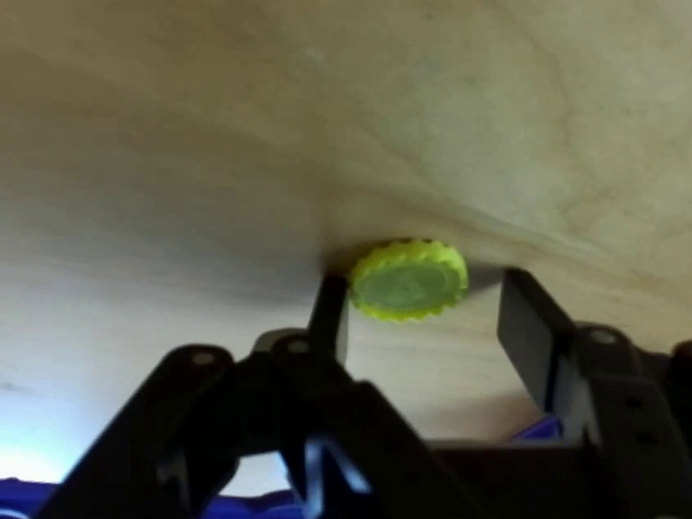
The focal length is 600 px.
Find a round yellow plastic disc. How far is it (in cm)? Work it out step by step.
Location: (410, 275)
Edges: (351, 285), (467, 277)
Apparent span = √((467 − 351)² + (285 − 277)²) = 116 px
Real span ≈ 3.1 cm
Distance = focal length × real span / apparent span = 600 × 3.1 / 116 = 16.0 cm
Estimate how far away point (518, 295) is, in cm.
15.2
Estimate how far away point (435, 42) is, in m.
0.11
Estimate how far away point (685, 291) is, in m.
0.18
